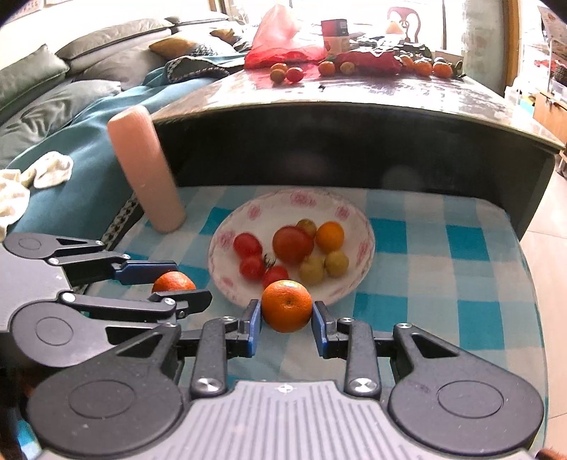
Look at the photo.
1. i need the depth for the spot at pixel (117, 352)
Roughly 6.3 cm.
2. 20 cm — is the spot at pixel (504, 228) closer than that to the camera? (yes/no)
No
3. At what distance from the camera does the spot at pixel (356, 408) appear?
Depth: 4.9 cm.
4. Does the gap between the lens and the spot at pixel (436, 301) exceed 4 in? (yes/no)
Yes
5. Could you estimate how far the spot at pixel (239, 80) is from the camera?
Roughly 46.8 cm.
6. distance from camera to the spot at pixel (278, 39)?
I'd say 54.6 cm.
